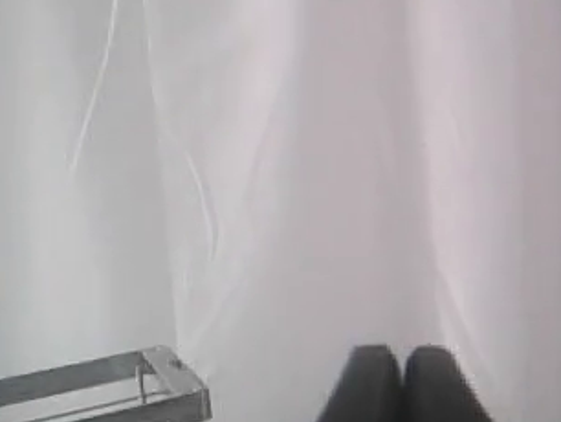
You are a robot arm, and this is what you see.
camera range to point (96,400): 56 centimetres
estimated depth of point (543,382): 75 centimetres
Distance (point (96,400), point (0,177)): 22 centimetres
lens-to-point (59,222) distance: 71 centimetres
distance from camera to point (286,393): 74 centimetres
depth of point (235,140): 72 centimetres
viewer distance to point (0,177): 70 centimetres
